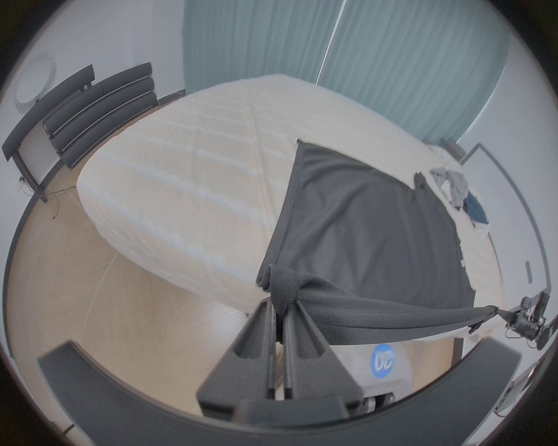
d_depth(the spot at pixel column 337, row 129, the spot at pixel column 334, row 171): 6 inches
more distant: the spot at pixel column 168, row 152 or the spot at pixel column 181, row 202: The spot at pixel column 168, row 152
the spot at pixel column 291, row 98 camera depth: 20 inches
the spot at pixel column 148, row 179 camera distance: 7 inches
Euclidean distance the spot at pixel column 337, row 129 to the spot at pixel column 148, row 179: 20 inches
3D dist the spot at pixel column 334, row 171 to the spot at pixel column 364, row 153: 8 inches
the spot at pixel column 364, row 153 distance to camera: 15 inches
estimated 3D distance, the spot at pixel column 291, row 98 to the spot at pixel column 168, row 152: 22 inches
